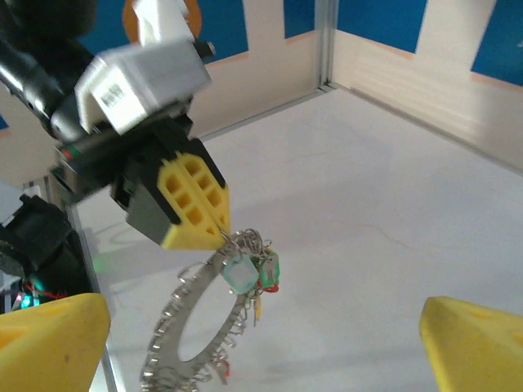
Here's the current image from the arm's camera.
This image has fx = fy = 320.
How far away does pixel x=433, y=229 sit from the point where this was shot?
~50.2 cm
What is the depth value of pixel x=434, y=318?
~8.8 cm
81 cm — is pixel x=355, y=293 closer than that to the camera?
yes
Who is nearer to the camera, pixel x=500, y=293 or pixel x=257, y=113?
pixel x=500, y=293
